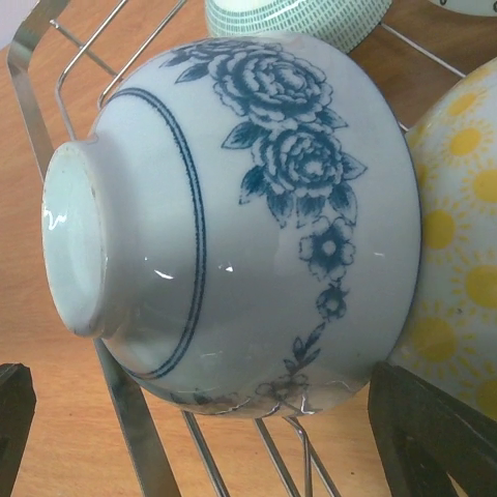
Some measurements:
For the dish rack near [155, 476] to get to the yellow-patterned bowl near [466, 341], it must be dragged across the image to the right.
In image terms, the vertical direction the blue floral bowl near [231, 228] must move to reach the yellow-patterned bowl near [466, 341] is down.
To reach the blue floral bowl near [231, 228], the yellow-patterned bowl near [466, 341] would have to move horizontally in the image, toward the left.
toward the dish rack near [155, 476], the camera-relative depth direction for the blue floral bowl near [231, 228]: farther
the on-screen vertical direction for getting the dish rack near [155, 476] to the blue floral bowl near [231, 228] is up
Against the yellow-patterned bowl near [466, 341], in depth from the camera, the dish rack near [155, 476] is farther.
